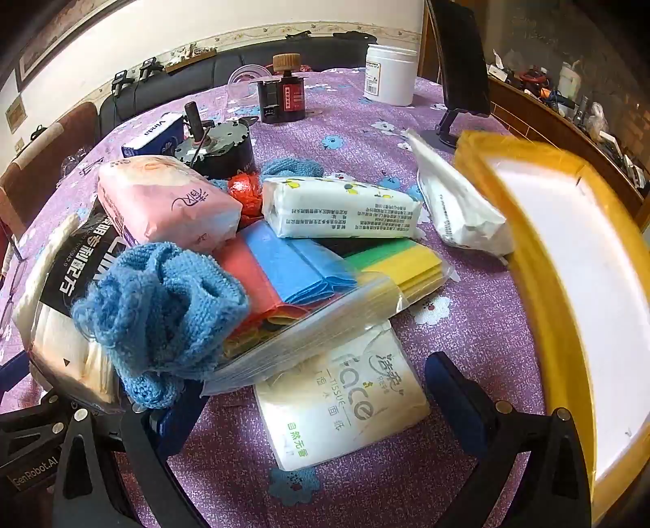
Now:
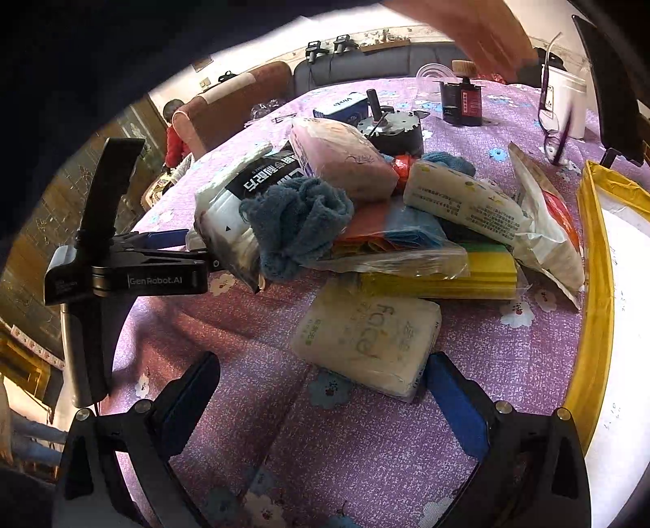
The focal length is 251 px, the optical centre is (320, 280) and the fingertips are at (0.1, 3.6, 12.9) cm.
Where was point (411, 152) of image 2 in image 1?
[243, 169]
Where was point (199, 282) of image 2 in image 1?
[71, 453]
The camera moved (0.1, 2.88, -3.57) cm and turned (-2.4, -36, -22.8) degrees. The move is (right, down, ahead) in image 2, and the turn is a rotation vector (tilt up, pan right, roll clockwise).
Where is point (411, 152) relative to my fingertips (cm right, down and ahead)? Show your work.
Match in image 1: (243, 169)
Lens distortion: too large to triangulate
Depth by eye ≈ 18.1 cm
Right of the camera ≈ 7.7 cm
Down from the camera ≈ -10.8 cm
Offset = (right, down, depth) − fingertips = (7.7, -10.8, 18.1) − (0.1, 3.6, 12.9) = (7.6, -14.4, 5.2) cm
Between the fingers? no
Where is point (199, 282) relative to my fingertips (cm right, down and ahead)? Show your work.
Match in image 1: (71, 453)
Lens distortion: too large to triangulate
Depth by eye ≈ 13.8 cm
Right of the camera ≈ -7.3 cm
Down from the camera ≈ 0.1 cm
Offset = (right, down, depth) − fingertips = (-7.3, 0.1, 13.8) − (0.1, 3.6, 12.9) = (-7.4, -3.5, 0.9) cm
Between the fingers? no
